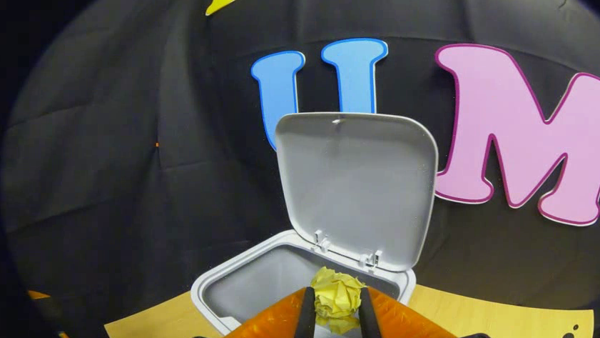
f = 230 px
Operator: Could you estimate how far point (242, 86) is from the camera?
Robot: around 51.9 cm
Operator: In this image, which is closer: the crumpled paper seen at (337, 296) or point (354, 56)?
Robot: the crumpled paper seen at (337, 296)
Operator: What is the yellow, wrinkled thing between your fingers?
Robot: It is a crumpled piece of paper.
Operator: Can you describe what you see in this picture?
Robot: My gripper is holding a crumpled yellow piece of paper over an open grey bin on a wooden surface, with large blue and pink letters on a black backdrop behind it.
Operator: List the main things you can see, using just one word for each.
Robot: Bin, paper, table, letters, backdrop, gripper
